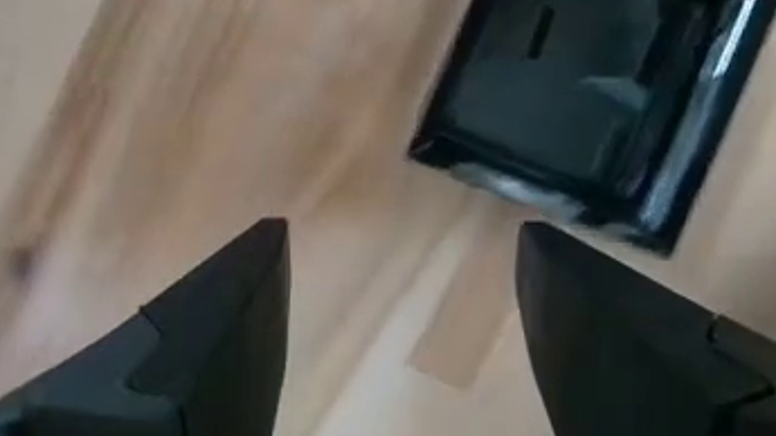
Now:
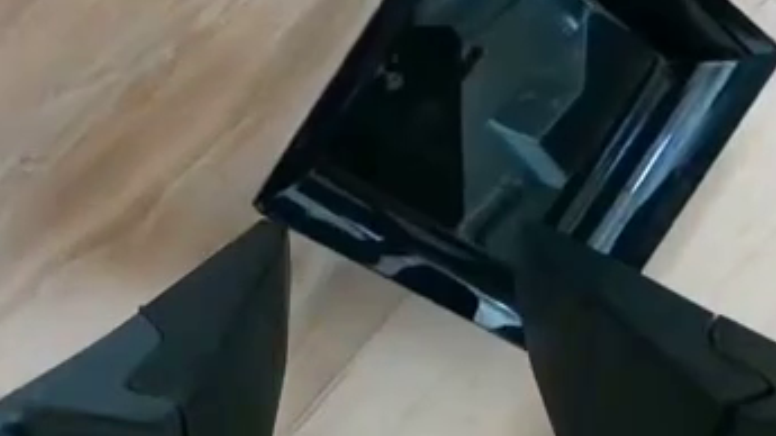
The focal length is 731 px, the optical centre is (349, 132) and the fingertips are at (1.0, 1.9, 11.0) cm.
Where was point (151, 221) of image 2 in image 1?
[365, 169]
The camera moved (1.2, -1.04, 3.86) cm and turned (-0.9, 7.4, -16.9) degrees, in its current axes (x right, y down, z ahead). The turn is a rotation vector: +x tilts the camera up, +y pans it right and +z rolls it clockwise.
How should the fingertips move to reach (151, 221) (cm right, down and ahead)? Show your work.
Same point in image 1: (365, 169)
Lens distortion: small
Corrected for the turn = (365, 169) rotated by (0.9, -7.4, 16.9) degrees = (262, 147)
Parallax in x = 262 - 151 = 111 px
Pixels from centre = 262 - 349 = -87 px
Depth = (focal length × move right - pixels from centre × move ahead) / parallax = (731 × 1.2 - (-87) × 3.86) / 111 = (877.2 - (-335.82)) / 111 = 1213.02 / 111 = 10.9 cm
Right of the camera = (x - centre x) × depth / focal length = (151 - 349) × 10.9 / 731 = -3.0 cm
Down from the camera = (y - centre y) × depth / focal length = (221 - 132) × 10.9 / 731 = 1.3 cm
From the fingertips = (right, down, depth) - fingertips = (-3.0, 1.3, 10.9) - (1.0, 1.9, 11.0) = (-4.0, -0.6, -0.1) cm
Would closing now pinch that exact spot? maybe
